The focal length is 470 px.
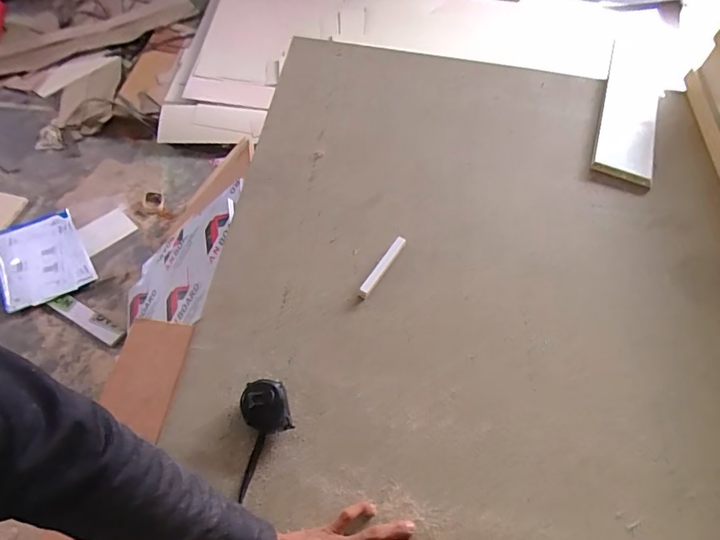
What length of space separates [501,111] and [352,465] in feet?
2.597

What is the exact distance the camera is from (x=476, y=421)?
617mm

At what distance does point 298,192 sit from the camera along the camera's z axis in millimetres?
821

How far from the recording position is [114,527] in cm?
37.5

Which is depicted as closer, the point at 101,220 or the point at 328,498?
the point at 328,498

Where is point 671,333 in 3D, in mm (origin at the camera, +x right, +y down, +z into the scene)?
(477, 98, 713)

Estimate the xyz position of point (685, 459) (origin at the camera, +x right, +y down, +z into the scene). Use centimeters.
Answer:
(42.9, 25.0, 60.6)

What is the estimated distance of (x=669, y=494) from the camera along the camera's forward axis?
22.82 inches

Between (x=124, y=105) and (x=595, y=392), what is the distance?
6.737 feet

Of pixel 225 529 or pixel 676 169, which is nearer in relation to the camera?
pixel 225 529

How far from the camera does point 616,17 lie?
222.6cm

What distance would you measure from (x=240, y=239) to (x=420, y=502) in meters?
0.472

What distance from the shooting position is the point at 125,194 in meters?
1.793

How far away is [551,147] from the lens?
3.023 ft

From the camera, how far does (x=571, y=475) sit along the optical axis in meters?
0.585

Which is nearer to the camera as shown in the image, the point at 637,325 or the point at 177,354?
the point at 177,354

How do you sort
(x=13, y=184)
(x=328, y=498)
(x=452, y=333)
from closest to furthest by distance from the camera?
1. (x=328, y=498)
2. (x=452, y=333)
3. (x=13, y=184)

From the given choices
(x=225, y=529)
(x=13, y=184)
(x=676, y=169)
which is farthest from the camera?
(x=13, y=184)

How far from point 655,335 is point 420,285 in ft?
1.198

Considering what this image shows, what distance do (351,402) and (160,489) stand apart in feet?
0.937

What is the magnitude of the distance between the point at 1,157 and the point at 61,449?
6.284 feet

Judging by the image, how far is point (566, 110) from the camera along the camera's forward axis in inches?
38.38

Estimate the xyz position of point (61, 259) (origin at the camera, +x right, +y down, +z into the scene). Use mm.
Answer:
(-999, -35, 1562)
